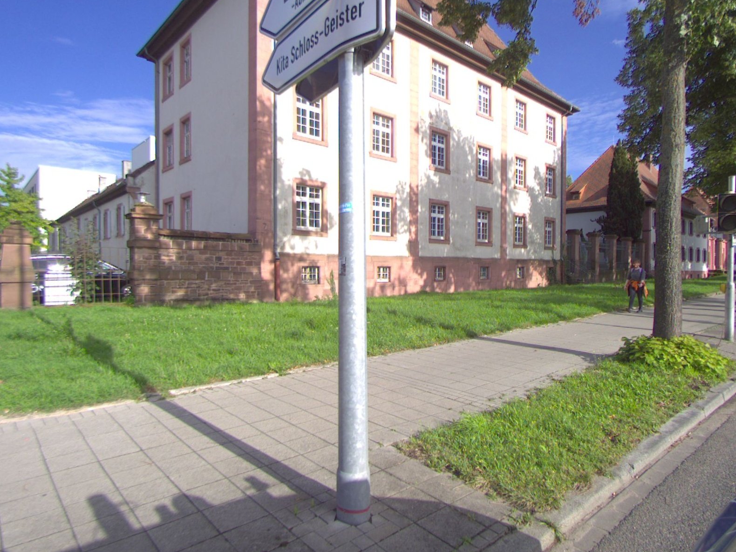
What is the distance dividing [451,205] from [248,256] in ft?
36.9

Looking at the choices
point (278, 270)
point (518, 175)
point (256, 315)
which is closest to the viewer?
point (256, 315)

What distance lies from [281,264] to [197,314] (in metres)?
6.24

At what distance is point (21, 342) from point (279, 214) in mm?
9726

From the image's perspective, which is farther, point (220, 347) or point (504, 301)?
point (504, 301)

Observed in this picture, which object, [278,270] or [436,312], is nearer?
[436,312]

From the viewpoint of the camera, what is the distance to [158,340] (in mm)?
7512

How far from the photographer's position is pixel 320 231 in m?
17.3

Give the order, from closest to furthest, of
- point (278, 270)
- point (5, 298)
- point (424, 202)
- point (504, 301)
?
point (5, 298) → point (504, 301) → point (278, 270) → point (424, 202)

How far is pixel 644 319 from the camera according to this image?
1193 centimetres

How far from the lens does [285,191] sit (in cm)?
1632

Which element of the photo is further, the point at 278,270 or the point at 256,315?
the point at 278,270

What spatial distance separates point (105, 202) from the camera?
103ft

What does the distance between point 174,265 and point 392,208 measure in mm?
9604

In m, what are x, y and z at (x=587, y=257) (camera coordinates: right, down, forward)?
(18.64, -1.48, 38.98)

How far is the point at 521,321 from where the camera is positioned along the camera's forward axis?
417 inches

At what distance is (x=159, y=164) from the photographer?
75.5 feet

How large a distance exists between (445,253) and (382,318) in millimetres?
13248

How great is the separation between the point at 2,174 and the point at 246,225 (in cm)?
2605

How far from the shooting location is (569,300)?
14.9 metres

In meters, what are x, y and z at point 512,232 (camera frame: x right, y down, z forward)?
(8.30, -2.41, 26.37)

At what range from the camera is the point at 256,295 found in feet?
50.4

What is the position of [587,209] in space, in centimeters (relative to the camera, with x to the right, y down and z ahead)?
(2245, -657, 4700)
